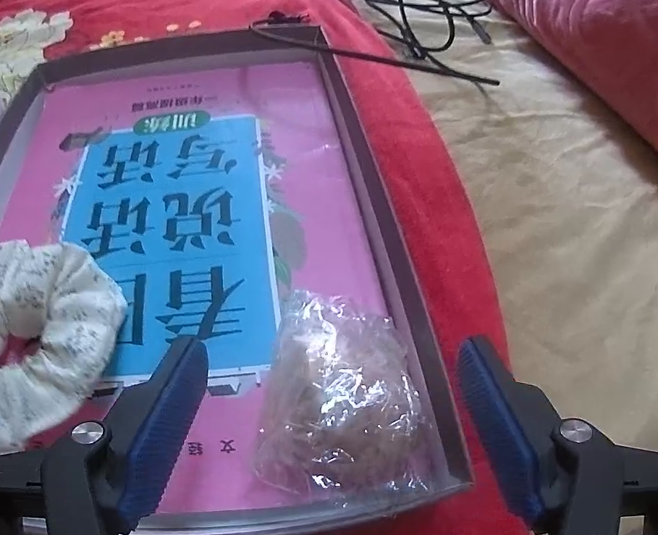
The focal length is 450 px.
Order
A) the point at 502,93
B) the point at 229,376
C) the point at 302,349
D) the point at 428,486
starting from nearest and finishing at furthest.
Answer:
1. the point at 428,486
2. the point at 302,349
3. the point at 229,376
4. the point at 502,93

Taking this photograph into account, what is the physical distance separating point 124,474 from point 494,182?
0.248 m

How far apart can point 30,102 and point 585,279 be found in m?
0.384

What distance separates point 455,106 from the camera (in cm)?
30.0

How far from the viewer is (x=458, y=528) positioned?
5.77 inches

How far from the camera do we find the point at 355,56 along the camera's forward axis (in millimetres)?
283

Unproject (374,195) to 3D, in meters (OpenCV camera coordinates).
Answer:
(0.022, -0.034, 0.211)

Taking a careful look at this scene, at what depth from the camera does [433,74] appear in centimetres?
32.7

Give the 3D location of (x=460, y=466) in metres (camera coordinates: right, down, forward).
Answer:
(0.042, 0.066, 0.131)

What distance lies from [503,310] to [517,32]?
0.349 m

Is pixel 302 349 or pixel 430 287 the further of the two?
pixel 430 287

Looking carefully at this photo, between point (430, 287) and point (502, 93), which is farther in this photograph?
point (502, 93)

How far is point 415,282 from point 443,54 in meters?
0.272

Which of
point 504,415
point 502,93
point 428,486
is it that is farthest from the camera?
point 502,93

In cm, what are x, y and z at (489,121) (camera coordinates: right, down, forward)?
(11.5, -10.3, 29.3)

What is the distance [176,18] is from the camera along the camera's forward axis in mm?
365

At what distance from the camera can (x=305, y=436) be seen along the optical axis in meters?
0.129

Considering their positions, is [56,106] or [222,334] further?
[56,106]

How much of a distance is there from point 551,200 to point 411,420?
0.605 ft

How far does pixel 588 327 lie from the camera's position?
20.3 cm

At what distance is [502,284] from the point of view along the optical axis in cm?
21.4

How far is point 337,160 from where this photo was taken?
0.823ft

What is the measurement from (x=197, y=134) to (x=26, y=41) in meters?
0.293
